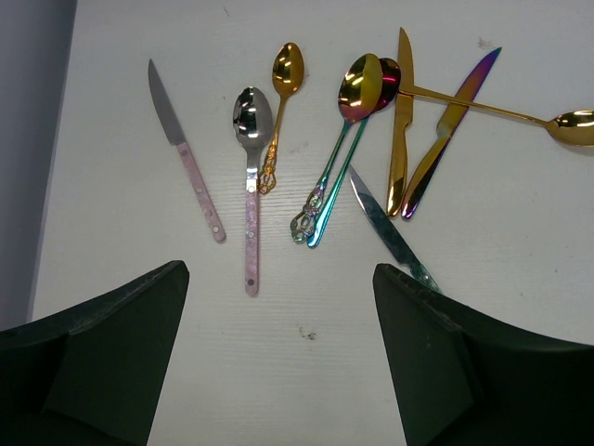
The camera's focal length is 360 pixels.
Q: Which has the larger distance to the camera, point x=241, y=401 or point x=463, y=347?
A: Point x=241, y=401.
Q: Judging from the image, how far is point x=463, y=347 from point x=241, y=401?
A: Roughly 30.1 centimetres.
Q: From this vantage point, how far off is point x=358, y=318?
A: Roughly 33.6 centimetres.
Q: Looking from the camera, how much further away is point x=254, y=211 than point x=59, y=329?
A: Roughly 28.5 centimetres.
